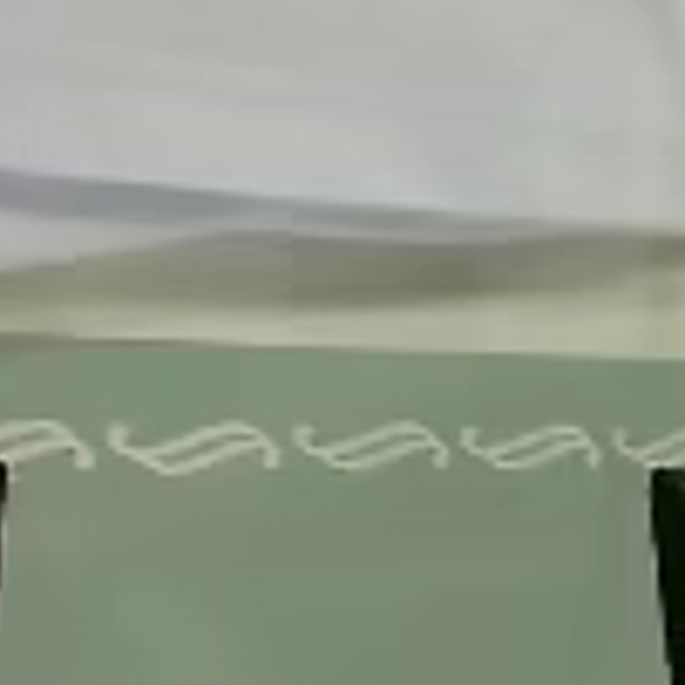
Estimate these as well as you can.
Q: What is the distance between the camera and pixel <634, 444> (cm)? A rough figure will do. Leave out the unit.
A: 33
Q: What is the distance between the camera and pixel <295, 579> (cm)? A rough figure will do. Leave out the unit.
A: 30
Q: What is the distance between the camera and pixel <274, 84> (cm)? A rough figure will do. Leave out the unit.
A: 27
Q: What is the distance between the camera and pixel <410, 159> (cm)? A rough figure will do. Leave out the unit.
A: 28
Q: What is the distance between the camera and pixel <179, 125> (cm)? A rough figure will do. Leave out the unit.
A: 26
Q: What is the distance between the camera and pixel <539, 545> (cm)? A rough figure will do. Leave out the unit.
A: 32
